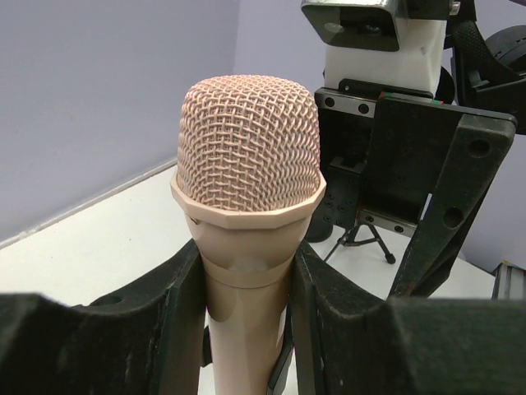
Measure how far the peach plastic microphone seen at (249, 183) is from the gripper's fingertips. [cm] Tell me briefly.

The distance separating the peach plastic microphone seen at (249, 183) from the fingertips is 7 centimeters.

